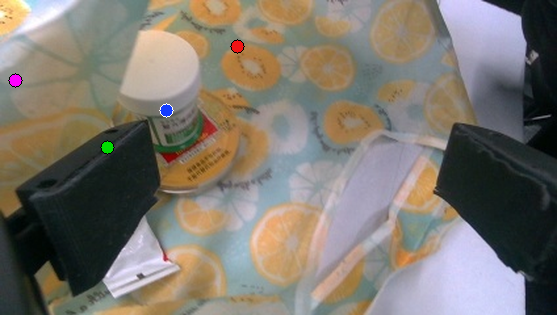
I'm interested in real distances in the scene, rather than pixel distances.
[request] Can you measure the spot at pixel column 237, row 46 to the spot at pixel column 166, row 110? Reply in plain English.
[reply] About 5.3 inches.
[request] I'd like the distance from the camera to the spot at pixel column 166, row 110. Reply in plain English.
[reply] Looks like 5.1 inches.
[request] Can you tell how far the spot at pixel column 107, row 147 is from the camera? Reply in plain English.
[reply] About 2.7 inches from the camera.
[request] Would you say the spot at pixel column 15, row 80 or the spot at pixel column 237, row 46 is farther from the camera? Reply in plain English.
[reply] The spot at pixel column 237, row 46 is further.
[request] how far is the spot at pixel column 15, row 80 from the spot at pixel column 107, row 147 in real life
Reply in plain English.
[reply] Around 1.7 inches.
